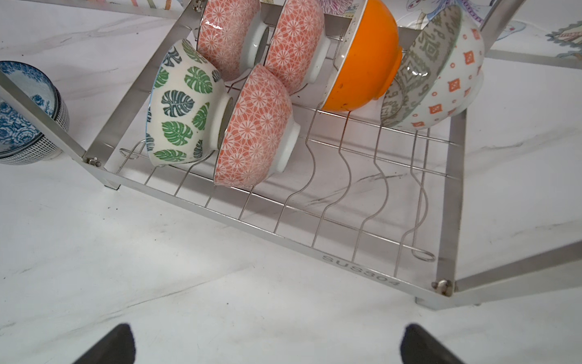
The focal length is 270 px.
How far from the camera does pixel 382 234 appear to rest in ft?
1.018

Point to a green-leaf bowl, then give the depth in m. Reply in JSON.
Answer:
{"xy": [180, 107], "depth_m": 0.225}

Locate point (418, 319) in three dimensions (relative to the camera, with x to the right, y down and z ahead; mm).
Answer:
(122, 124, 276)

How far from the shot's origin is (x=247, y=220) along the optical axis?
12.29 inches

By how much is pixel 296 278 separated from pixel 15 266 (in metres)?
0.321

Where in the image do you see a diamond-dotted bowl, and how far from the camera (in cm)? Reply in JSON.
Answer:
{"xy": [442, 78], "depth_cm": 24.6}

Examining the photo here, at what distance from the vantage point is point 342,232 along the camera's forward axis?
0.310 m

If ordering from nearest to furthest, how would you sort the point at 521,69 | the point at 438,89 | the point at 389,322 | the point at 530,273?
the point at 530,273
the point at 438,89
the point at 389,322
the point at 521,69

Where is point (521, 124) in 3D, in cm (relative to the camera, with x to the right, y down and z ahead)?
(29.0, -6.8, 37.7)

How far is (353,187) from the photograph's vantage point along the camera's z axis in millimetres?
333

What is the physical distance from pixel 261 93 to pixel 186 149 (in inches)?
3.39

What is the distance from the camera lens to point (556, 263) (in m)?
0.145

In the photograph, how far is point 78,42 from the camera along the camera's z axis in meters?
0.440

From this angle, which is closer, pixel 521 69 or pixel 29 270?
pixel 29 270

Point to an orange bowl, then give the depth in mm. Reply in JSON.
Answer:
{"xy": [366, 58], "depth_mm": 260}

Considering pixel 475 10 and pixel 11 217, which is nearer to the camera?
pixel 11 217

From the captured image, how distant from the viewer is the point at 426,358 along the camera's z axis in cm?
8.6

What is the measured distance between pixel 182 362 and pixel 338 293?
165 mm

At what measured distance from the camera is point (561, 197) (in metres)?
0.334

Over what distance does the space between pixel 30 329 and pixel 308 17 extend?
0.411 meters
